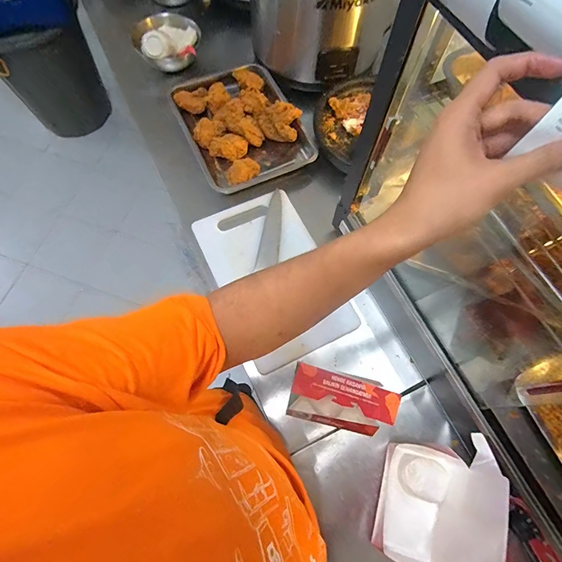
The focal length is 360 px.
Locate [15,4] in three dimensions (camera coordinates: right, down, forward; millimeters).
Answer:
(-958, -1000, 1284)

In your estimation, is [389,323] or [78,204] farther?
[78,204]

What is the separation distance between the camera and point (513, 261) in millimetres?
593

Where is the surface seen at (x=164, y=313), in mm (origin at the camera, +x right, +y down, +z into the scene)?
(-116, 33, 354)

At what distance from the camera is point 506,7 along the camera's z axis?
0.26 m

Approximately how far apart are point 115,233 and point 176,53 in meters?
1.05

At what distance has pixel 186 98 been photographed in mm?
927

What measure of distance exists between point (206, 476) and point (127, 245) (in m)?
1.75

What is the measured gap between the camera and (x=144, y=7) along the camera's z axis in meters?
1.11

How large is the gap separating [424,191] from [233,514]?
10.57 inches

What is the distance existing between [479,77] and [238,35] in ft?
4.12

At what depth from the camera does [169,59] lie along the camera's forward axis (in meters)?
0.96

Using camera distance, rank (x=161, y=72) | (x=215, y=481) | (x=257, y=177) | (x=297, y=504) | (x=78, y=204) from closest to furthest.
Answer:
(x=215, y=481)
(x=297, y=504)
(x=257, y=177)
(x=161, y=72)
(x=78, y=204)

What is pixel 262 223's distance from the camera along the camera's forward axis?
2.836 feet

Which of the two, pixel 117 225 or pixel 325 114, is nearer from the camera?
pixel 325 114

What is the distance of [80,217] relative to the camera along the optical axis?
1733 mm

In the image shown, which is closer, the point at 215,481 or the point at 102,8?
the point at 215,481

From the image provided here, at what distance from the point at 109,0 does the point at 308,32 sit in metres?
0.70

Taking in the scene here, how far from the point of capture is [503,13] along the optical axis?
0.27m

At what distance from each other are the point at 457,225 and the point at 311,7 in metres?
0.81

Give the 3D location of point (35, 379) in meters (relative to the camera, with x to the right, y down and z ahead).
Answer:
(-0.140, 0.056, 0.202)

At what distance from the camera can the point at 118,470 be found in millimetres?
200

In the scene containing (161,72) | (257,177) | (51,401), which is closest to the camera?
(51,401)
